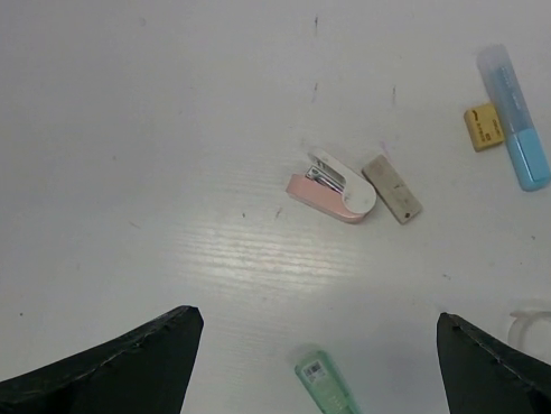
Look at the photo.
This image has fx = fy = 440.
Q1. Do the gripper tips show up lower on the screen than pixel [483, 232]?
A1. yes

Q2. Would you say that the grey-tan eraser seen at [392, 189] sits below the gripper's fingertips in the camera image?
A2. no

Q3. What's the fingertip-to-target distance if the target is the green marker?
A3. approx 20.3cm

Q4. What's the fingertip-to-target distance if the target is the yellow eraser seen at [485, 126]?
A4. approx 26.6cm

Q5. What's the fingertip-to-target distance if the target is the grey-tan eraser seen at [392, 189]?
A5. approx 21.6cm

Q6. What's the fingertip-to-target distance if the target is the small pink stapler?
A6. approx 19.9cm

